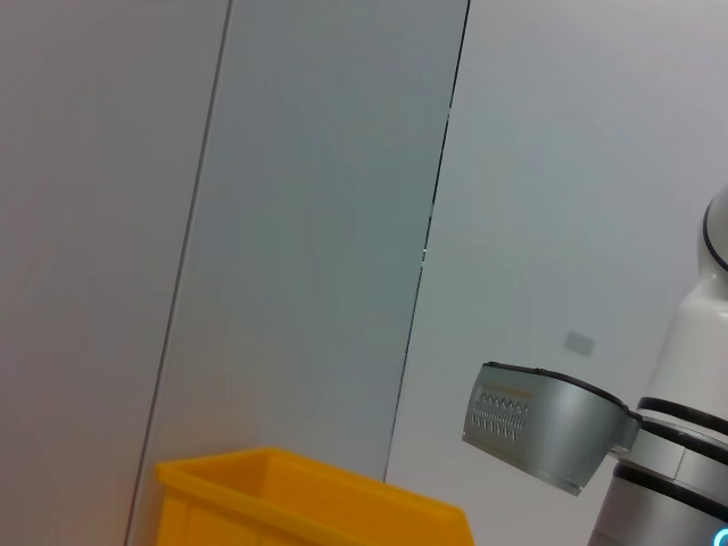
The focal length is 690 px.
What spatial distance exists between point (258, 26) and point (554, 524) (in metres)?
0.59

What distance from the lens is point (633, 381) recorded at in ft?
2.45

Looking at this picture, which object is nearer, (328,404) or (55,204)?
(55,204)

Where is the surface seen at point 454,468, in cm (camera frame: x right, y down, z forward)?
(11.6, 22.7, 82.1)

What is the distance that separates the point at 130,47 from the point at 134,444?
0.27 m

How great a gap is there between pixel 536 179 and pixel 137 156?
50.6cm

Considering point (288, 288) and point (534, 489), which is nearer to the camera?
point (288, 288)

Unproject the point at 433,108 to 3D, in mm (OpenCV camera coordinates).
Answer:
(94, -203, 837)

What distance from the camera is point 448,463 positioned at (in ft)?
2.71

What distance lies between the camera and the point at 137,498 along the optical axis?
506 millimetres

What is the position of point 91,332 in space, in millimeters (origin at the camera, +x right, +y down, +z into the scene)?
(-171, 36, 452)

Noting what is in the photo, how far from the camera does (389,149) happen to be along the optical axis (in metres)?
0.76

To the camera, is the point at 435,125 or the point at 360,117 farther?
the point at 435,125

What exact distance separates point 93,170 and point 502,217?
0.52m

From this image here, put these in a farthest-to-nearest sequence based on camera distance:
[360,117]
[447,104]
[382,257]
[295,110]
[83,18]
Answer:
1. [447,104]
2. [382,257]
3. [360,117]
4. [295,110]
5. [83,18]

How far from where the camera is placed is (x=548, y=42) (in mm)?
834

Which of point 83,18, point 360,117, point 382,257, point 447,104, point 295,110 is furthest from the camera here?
point 447,104

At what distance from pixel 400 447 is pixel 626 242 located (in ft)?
1.17

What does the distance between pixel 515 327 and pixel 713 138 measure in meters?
0.29

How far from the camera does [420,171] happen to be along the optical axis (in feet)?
2.71

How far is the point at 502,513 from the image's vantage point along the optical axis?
791 mm

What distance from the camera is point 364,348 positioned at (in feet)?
2.52

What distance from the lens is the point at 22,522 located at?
16.82 inches
